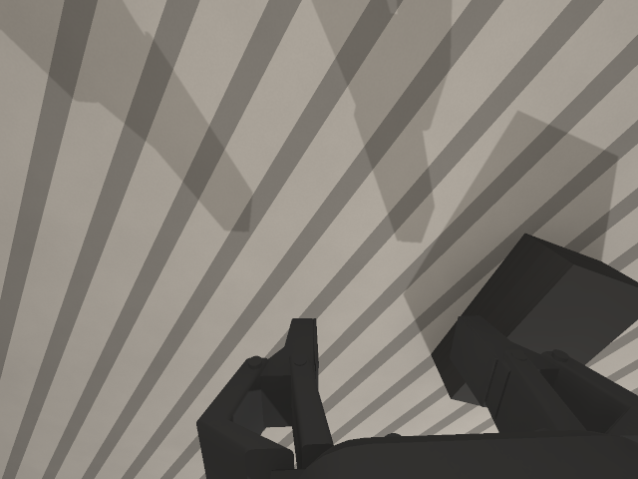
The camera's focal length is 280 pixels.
The block located at (547, 306) is at a depth of 0.12 meters.
The surface at (489, 102) is at a depth of 0.11 meters.
The surface at (349, 417) is at a depth of 0.20 meters.
The surface at (634, 214) is at a depth of 0.13 meters.
The surface at (300, 75) is at a depth of 0.10 meters.
The surface at (264, 275) is at a depth of 0.14 meters.
